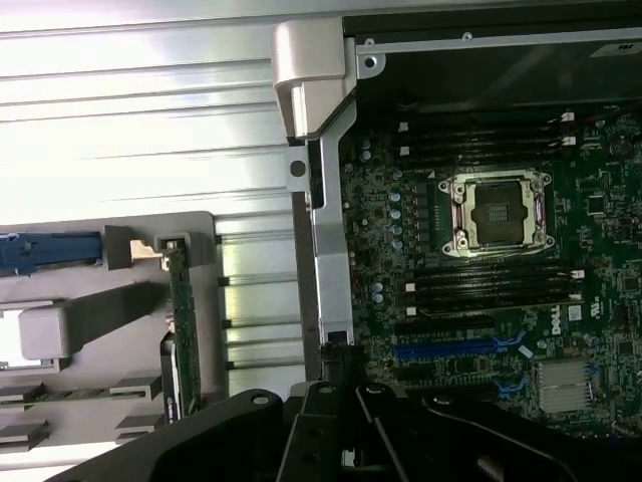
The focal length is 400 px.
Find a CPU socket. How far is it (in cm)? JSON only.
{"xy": [498, 205], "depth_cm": 34.8}
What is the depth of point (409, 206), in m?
0.348
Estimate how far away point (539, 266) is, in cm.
35.0
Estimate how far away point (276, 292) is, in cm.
36.9
